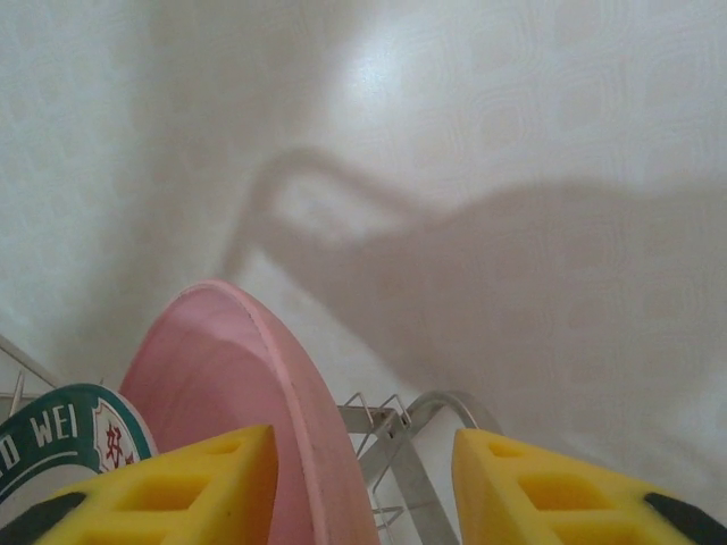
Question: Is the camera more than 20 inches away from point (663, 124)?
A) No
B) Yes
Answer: A

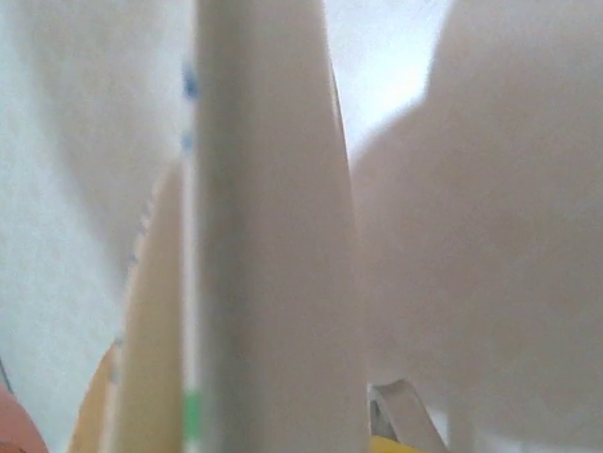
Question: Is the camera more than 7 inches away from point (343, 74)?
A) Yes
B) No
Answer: A

